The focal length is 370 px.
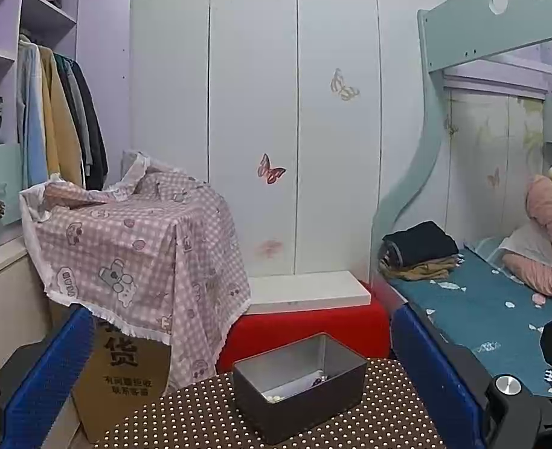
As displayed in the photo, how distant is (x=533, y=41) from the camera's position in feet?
2.816

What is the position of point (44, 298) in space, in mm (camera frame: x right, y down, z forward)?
(-684, 232, 950)

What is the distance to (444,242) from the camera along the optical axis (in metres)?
1.566

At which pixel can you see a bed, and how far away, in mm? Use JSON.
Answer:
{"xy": [515, 312], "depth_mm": 1168}

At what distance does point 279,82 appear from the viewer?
1.591 metres

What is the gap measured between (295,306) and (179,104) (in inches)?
39.49

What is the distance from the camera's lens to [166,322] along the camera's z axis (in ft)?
2.993

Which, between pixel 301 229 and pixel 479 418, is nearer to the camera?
pixel 479 418

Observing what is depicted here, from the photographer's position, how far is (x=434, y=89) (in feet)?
5.379

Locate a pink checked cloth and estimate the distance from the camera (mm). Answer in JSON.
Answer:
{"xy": [136, 245], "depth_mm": 897}

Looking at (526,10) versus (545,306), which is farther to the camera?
(545,306)

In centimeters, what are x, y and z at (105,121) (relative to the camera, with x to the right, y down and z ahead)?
(-73.2, -44.3, 145.3)

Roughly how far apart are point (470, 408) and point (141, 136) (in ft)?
5.549

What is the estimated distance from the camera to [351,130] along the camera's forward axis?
1.674 m

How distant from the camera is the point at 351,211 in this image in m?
1.762

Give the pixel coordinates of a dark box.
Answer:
[298, 387]

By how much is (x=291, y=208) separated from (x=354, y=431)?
137.2 centimetres

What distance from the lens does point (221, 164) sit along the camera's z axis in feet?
5.392

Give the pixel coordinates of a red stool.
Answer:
[304,330]

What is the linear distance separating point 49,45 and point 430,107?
183.1cm

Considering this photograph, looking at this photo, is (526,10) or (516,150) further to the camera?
(516,150)
